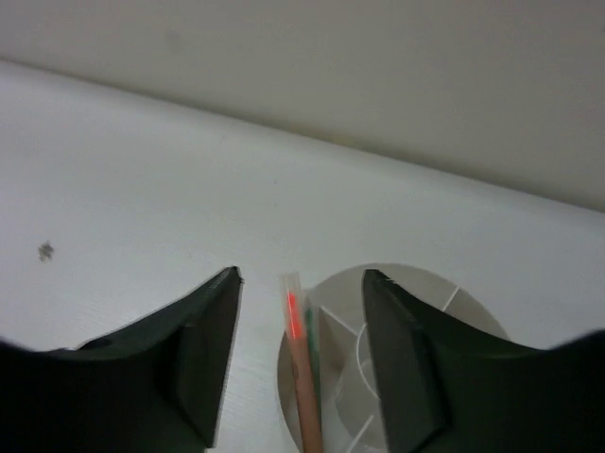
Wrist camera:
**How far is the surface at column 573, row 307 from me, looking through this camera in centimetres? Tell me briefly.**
Around 33.5 cm.

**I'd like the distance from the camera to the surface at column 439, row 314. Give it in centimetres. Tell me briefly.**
I'd say 9.4 cm.

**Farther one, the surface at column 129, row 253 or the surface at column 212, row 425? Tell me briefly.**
The surface at column 129, row 253.

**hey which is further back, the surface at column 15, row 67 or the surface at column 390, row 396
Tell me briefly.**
The surface at column 15, row 67, it's more distant.

